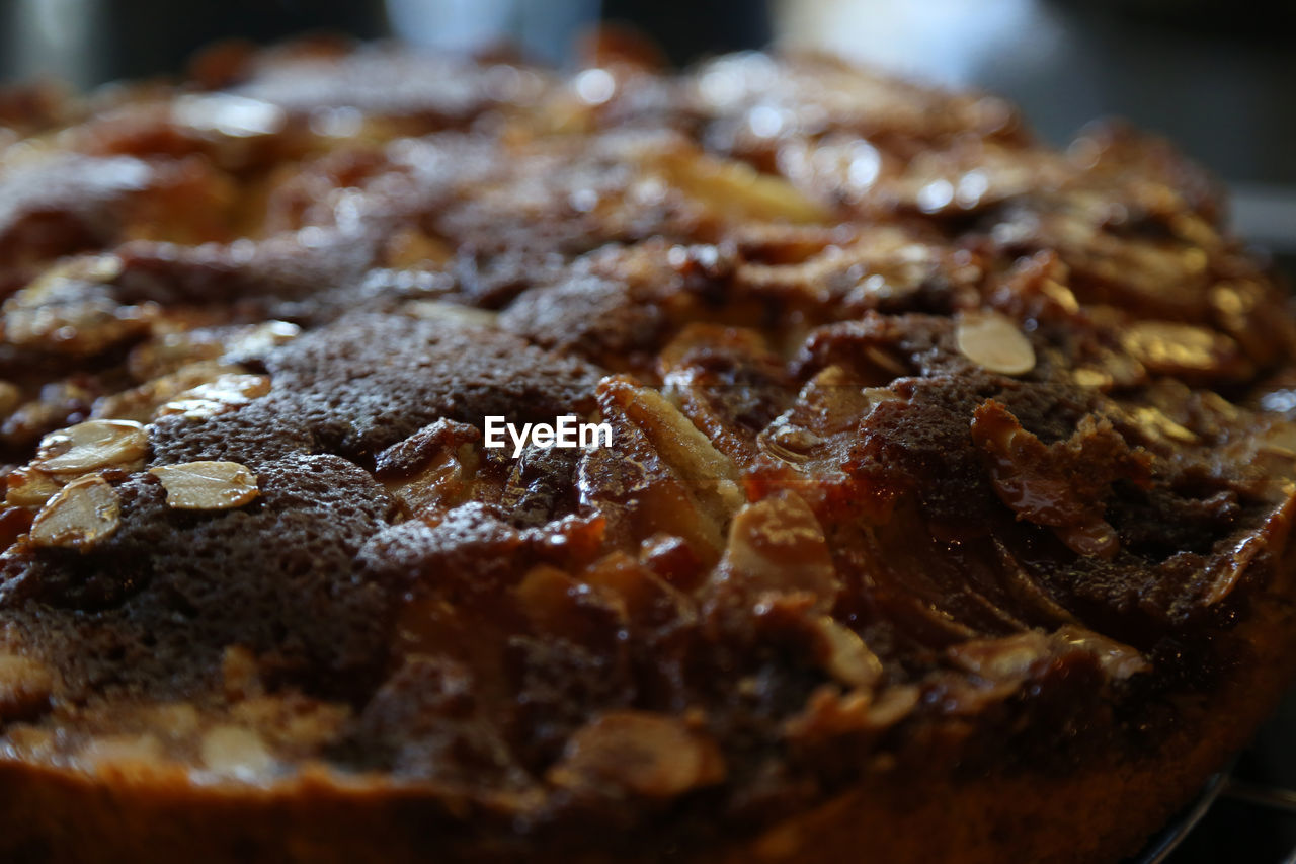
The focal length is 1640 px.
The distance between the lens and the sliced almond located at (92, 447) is 26.2 cm.
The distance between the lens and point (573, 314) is 29.0 cm.
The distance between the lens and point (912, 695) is 23.0 cm.
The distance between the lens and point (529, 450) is 25.9 cm.
